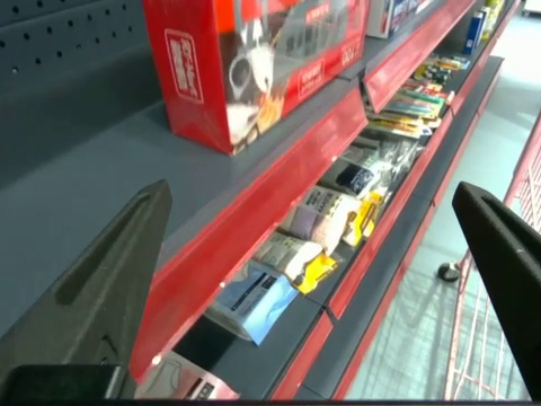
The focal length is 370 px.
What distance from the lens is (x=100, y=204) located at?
263 mm

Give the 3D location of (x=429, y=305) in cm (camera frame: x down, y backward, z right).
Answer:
(34.8, -123.6, 54.3)

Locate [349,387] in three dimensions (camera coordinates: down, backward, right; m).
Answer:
(0.532, -1.053, 0.230)

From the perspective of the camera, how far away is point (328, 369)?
0.976 m

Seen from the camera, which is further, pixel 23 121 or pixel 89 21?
pixel 89 21

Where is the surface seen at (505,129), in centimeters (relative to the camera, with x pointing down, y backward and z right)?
(-40.5, -199.2, 129.3)

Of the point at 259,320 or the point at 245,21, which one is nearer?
the point at 245,21

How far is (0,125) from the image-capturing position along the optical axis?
0.347 metres

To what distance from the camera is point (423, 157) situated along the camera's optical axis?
3.269 ft

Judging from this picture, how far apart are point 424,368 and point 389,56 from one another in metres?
0.995

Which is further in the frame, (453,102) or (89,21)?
(453,102)

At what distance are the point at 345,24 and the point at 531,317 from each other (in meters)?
0.346

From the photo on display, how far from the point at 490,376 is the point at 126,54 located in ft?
4.016

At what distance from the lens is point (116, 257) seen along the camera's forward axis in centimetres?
9.3

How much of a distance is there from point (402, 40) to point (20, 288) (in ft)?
1.567

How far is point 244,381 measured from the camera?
58.9cm

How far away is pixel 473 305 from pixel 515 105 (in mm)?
1530

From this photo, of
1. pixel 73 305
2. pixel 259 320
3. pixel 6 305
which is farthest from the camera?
pixel 259 320

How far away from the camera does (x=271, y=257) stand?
713 millimetres

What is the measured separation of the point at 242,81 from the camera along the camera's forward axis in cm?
26.4

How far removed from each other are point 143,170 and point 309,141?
0.135 metres

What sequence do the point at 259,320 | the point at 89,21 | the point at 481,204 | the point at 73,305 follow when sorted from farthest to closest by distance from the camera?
the point at 259,320
the point at 89,21
the point at 481,204
the point at 73,305

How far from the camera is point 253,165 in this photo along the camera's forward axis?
11.13 inches
